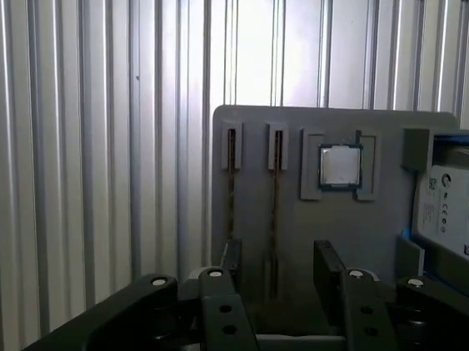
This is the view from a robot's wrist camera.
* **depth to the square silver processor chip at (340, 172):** 0.264 m
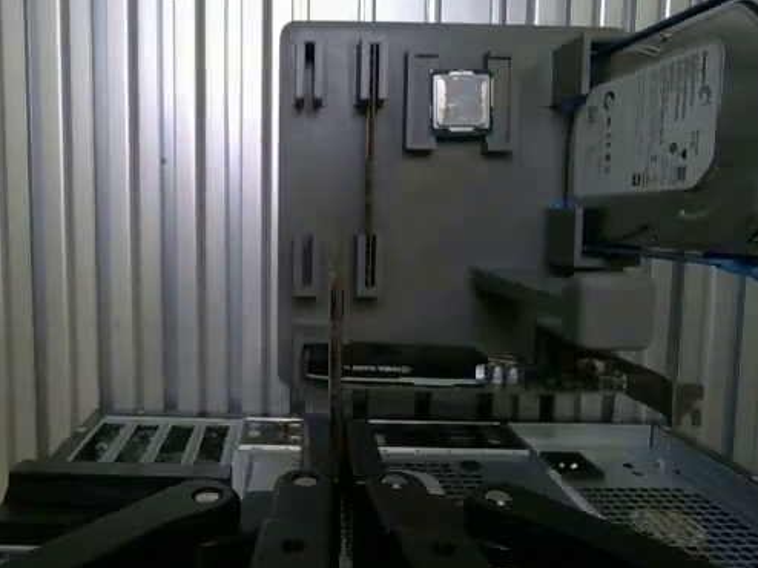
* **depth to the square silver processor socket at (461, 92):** 0.339 m
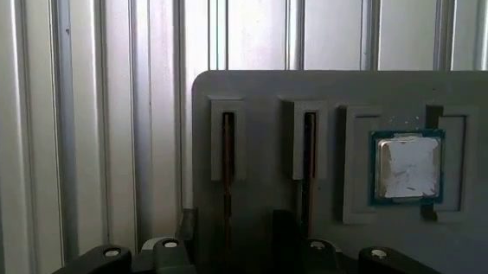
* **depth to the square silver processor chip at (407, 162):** 0.161 m
